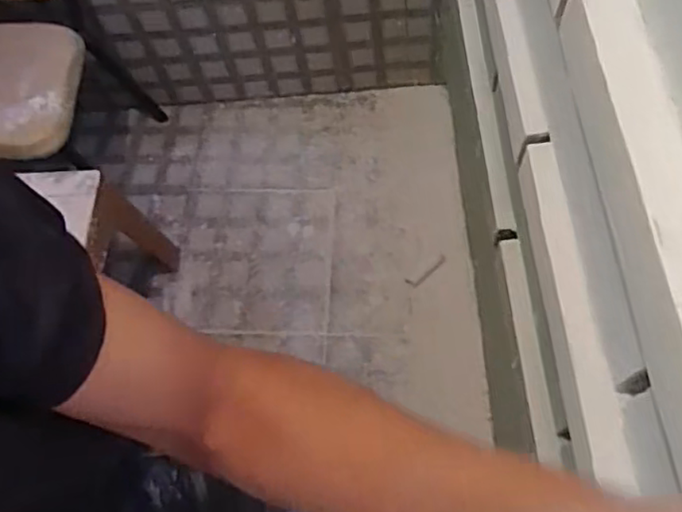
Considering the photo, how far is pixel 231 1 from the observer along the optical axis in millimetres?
1461

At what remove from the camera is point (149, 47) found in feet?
5.21

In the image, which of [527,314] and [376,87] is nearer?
[527,314]

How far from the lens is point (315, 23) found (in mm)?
1552

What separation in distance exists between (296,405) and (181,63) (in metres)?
1.49

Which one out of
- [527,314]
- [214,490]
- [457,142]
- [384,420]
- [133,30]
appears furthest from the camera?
[457,142]

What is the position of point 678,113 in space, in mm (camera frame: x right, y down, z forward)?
(265, -112, 470)

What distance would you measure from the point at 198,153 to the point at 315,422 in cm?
152.4

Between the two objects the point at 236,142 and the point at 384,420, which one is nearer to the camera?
the point at 384,420

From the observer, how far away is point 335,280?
5.246 feet

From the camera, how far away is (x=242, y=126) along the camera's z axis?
1784 mm

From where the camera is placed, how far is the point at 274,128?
175.2cm

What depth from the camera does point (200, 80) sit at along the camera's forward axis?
67.48 inches

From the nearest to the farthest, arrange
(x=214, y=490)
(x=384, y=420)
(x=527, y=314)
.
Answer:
(x=384, y=420)
(x=214, y=490)
(x=527, y=314)

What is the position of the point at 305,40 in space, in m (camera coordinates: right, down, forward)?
(-0.094, -0.571, 1.608)

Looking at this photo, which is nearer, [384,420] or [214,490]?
[384,420]

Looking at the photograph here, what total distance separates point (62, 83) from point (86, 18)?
187 mm

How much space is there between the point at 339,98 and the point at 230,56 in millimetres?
341

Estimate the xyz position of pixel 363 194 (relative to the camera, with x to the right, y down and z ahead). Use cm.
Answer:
(6.2, -17.3, 170.3)

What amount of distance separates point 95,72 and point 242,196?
49.4 centimetres

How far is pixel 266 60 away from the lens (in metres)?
1.67

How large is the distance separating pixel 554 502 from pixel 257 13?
146.7 cm

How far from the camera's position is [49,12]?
4.394 ft
